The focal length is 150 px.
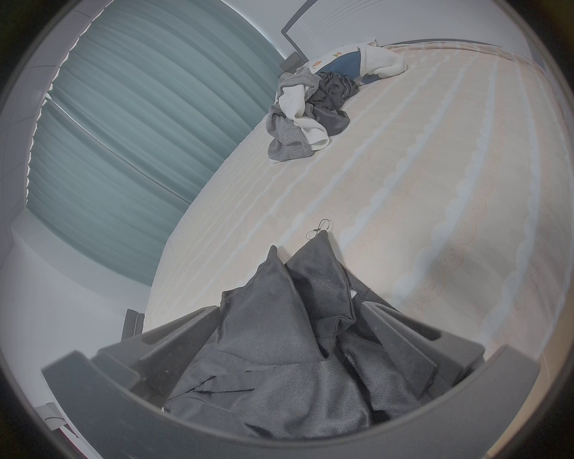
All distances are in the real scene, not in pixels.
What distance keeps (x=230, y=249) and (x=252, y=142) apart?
672 mm

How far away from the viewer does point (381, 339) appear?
0.213 ft

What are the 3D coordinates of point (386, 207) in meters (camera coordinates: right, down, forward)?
(0.107, -0.024, 0.148)

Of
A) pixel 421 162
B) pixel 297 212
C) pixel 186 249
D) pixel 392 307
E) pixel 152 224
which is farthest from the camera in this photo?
pixel 152 224

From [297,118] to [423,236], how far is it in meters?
0.283

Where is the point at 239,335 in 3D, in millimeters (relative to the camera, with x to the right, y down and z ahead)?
(-61, 135, 171)

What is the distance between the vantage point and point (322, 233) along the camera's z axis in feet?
0.556

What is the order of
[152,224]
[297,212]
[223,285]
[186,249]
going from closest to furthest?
1. [297,212]
2. [223,285]
3. [186,249]
4. [152,224]

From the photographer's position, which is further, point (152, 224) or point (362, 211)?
point (152, 224)

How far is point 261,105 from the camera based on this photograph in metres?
1.217

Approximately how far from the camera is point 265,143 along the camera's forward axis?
55.7cm

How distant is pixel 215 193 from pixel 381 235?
725mm

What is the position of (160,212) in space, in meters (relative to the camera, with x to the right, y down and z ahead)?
(-1.366, -0.187, 1.394)

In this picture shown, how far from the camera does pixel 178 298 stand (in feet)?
1.320

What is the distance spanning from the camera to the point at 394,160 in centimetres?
16.4

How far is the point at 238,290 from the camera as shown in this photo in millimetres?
224

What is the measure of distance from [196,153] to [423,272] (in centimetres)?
168.2

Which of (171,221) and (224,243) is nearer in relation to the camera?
(224,243)

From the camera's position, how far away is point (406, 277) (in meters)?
0.107

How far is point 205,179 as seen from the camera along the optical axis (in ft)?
4.660

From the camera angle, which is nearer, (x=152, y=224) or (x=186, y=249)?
(x=186, y=249)

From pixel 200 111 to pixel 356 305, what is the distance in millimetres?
1681

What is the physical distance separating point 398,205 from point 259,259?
0.655 feet
